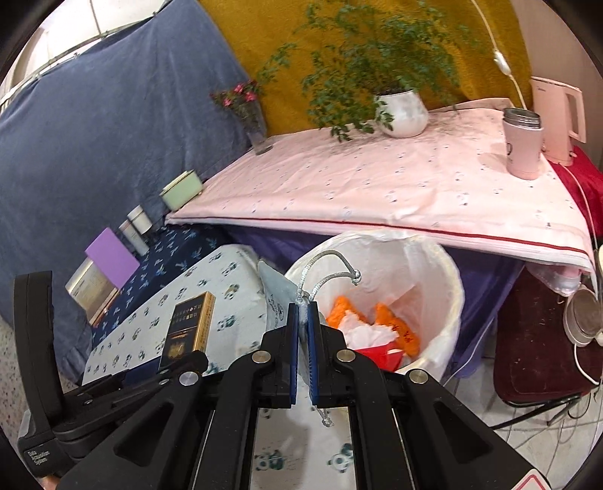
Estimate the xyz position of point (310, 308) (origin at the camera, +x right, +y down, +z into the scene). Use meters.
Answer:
(0.004, 0.028, 0.115)

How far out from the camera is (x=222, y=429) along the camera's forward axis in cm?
4.5

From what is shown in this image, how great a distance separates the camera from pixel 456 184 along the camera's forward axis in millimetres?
332

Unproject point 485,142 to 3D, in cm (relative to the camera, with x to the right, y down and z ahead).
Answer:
(45.5, -27.6, 39.9)

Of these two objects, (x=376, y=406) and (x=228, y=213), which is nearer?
(x=376, y=406)

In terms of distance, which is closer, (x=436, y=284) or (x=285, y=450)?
(x=285, y=450)

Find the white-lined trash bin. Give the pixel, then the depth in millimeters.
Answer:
[445, 287], 257 millimeters

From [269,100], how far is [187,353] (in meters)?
1.212

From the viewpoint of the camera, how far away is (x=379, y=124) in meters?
0.572

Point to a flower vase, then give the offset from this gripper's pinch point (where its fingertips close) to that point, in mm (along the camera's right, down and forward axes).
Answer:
(256,132), offset (-235, -646, 922)

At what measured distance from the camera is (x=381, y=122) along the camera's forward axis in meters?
0.559

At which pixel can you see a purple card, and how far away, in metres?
(111, 256), 0.756 metres

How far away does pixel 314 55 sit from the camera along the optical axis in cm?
55.0

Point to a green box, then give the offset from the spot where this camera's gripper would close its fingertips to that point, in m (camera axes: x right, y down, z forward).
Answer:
[181,194], offset (-0.539, -0.296, 0.782)

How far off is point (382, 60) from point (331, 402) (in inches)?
24.37

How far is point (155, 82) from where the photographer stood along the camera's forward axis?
0.743 meters

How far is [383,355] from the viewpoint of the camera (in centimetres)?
26.8

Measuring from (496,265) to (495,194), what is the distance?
0.789ft

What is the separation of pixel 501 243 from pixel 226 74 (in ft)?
4.280

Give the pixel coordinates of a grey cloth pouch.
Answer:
[275,294]

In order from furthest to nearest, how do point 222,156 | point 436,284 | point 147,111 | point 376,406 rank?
point 222,156
point 147,111
point 436,284
point 376,406

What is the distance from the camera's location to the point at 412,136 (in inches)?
21.89

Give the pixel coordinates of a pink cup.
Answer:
(522,143)
